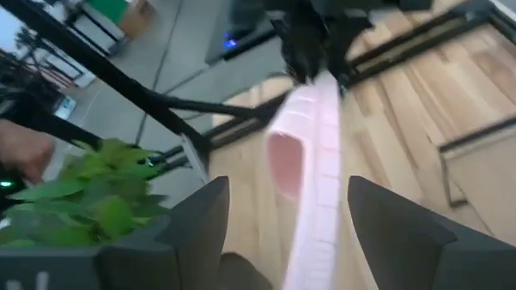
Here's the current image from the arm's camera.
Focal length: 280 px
Q1. Could you estimate how far the pink slide at (307, 160) is from the fingertips of the gripper, in centimeters?
A1. 10.1

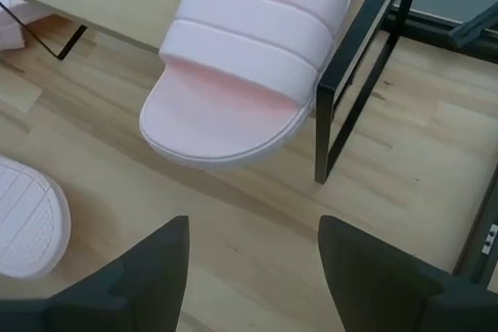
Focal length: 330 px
Q2. Could you estimate how far the plank at (123, 22) is from the fingertips of the gripper, in centimeters?
A2. 24.5

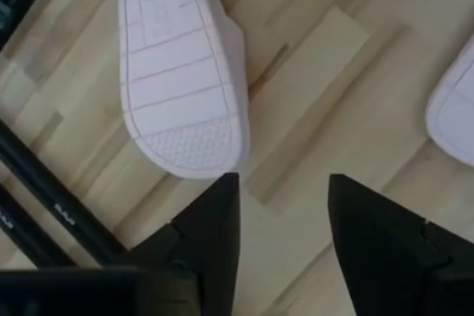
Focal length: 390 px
Q3. Could you estimate how far the sole-up slide at (178, 41) is from the fingertips of the gripper, in centimeters?
A3. 22.3

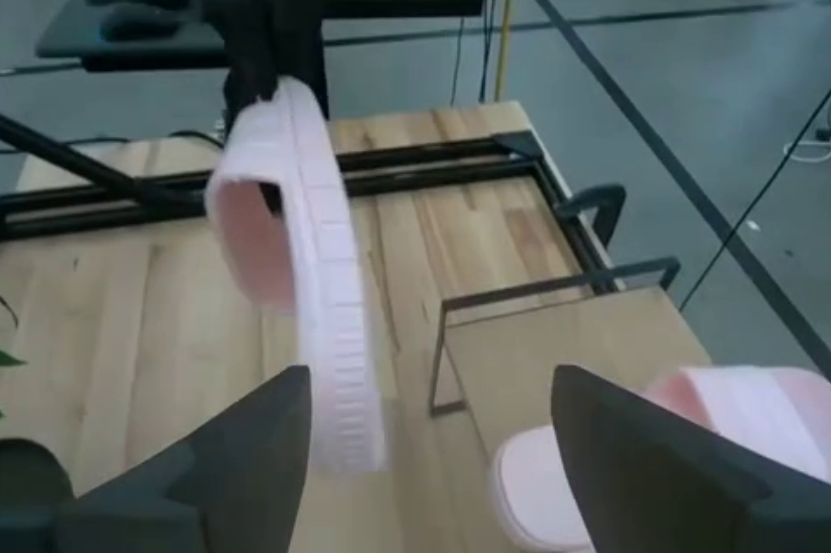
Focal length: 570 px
Q4. Could you estimate how far the slide at (313, 301) is from the fingertips of the gripper, in centimeters?
A4. 11.9

